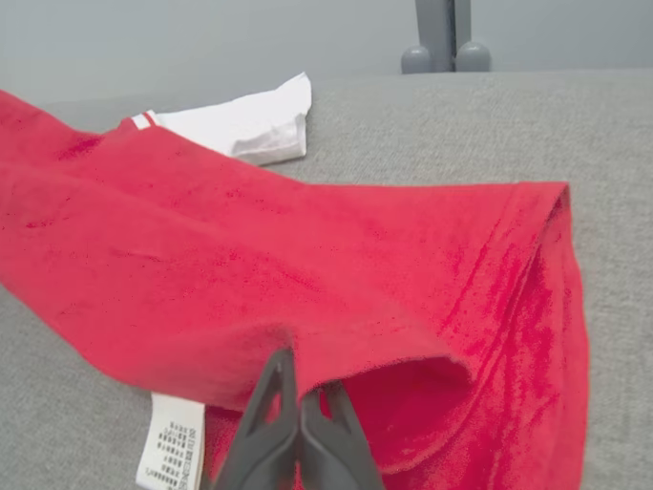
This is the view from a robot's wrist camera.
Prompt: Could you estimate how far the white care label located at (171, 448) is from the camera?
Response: That's 13.4 centimeters.

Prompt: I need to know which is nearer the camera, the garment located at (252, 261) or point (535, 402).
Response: point (535, 402)

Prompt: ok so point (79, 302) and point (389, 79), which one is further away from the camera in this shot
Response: It's point (389, 79).

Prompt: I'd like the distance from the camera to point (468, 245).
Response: The depth is 17.0 centimeters.

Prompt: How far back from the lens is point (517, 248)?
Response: Point (517, 248) sits about 16.2 centimeters away.

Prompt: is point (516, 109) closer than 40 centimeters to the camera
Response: Yes.

